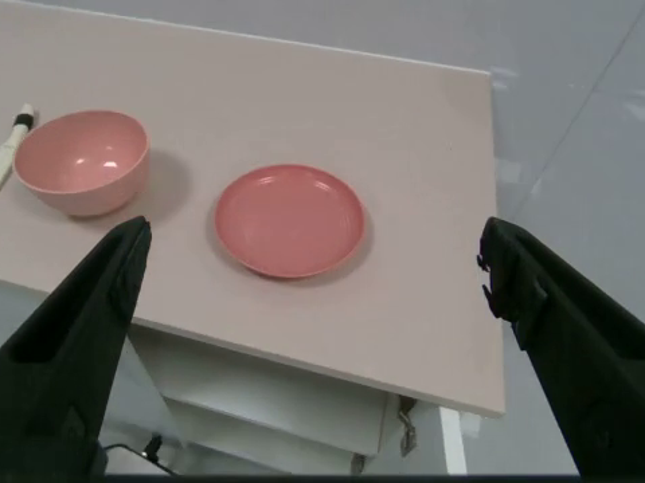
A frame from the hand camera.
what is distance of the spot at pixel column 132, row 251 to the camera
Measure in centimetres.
about 10 centimetres
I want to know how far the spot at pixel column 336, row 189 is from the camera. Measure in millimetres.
about 527 millimetres
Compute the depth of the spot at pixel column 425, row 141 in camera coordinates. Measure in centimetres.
about 62 centimetres
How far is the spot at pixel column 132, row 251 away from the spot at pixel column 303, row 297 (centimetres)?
about 35 centimetres
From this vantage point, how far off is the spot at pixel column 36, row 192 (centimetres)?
about 42 centimetres
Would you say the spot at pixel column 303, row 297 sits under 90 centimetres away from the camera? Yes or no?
yes
